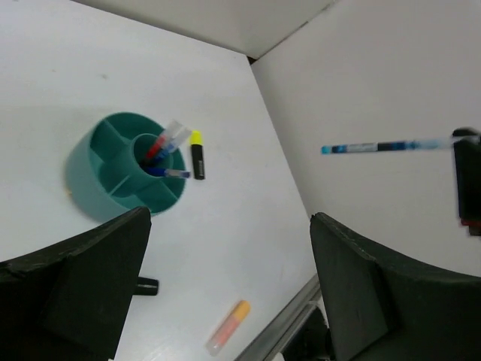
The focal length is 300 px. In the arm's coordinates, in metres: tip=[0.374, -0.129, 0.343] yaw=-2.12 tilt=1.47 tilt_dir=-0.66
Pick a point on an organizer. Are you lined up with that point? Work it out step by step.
Organizer: at (107, 180)
Where the gripper would land if it went straight down: (30, 294)
Gap right in the picture ≈ 0.031 m
Gap up in the picture ≈ 0.149 m
Picture right, in the arm's axes = (cos(yaw), sin(yaw)) = (cos(-2.12), sin(-2.12)) = (-0.522, -0.853)
Picture up, in the arm's axes = (-sin(yaw), cos(yaw)) = (0.853, -0.522)
Move = gap right · picture right + gap up · picture up = 0.031 · (-0.522, -0.853) + 0.149 · (0.853, -0.522) = (0.111, -0.104) m
Target = tip + move = (0.374, -0.129) + (0.111, -0.104) = (0.485, -0.233) m
Distance to move = √(0.111² + (-0.104)²) = 0.152 m
Lined up (within 0.02 m)? 0.152 ≥ 0.02, so no
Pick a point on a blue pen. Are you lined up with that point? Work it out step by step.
Blue pen: at (441, 143)
Where the gripper would land if it went straight down: (30, 294)
Gap right in the picture ≈ 0.181 m
Gap up in the picture ≈ 0.107 m
Picture right, in the arm's axes = (cos(yaw), sin(yaw)) = (cos(-2.12), sin(-2.12)) = (-0.522, -0.853)
Picture up, in the arm's axes = (-sin(yaw), cos(yaw)) = (0.853, -0.522)
Move = gap right · picture right + gap up · picture up = 0.181 · (-0.522, -0.853) + 0.107 · (0.853, -0.522) = (-0.003, -0.210) m
Target = tip + move = (0.374, -0.129) + (-0.003, -0.210) = (0.371, -0.339) m
Distance to move = √((-0.003)² + (-0.210)²) = 0.210 m
Lined up (within 0.02 m)? 0.210 ≥ 0.02, so no
